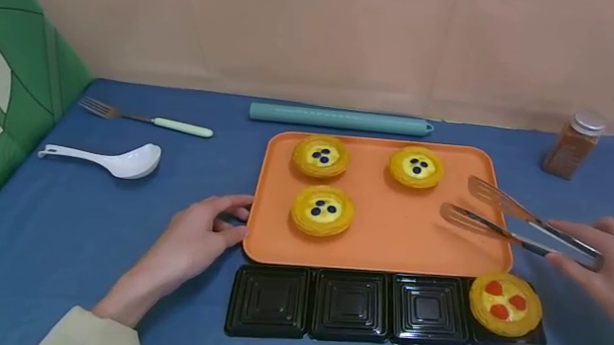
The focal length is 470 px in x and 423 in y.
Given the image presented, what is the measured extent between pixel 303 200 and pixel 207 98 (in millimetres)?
272

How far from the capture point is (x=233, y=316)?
0.50 metres

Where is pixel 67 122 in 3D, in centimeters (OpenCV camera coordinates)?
(-32.3, -7.8, 68.5)

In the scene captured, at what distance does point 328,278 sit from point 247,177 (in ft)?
0.64

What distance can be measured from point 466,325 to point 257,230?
253 mm

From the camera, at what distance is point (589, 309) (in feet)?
1.62

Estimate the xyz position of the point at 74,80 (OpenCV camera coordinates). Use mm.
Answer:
(-328, -147, 711)

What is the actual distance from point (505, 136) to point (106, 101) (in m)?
0.59

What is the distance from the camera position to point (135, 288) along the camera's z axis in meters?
0.42

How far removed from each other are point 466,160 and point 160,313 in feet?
1.36

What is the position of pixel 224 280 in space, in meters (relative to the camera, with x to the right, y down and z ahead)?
(-0.085, 0.126, 0.523)

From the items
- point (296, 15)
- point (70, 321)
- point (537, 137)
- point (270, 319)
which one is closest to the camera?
point (70, 321)

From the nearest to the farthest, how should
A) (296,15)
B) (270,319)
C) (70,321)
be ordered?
(70,321)
(270,319)
(296,15)

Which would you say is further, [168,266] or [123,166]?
[123,166]

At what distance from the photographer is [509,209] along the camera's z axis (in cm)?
54.0

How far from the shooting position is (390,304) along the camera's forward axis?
0.50 metres

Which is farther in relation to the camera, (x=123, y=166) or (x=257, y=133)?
(x=257, y=133)

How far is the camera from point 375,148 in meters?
0.61

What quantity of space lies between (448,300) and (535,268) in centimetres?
12.3

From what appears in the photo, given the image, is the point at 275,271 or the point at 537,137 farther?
the point at 537,137

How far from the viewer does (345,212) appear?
0.55 meters

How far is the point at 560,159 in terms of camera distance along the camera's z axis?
602mm

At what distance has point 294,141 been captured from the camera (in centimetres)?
62.8
